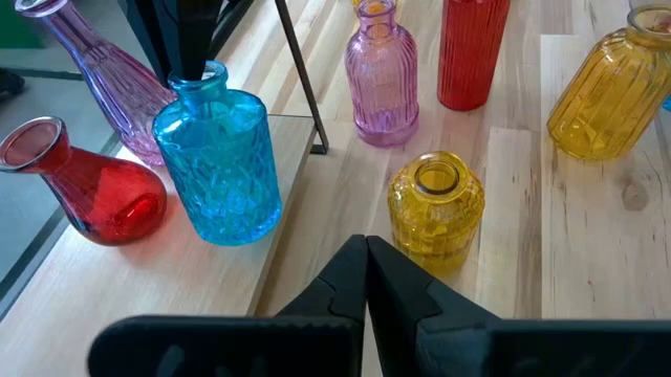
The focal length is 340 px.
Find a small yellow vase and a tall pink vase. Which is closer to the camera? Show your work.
Small yellow vase: pixel (435, 209), depth ~ 19.5 cm
Tall pink vase: pixel (100, 68), depth ~ 24.6 cm
Depths: 19.5 < 24.6
Closer: small yellow vase
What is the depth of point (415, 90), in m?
0.303
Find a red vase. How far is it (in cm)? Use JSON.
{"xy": [90, 194], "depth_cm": 23.2}
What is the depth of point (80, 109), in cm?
195.5
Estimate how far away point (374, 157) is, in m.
0.332
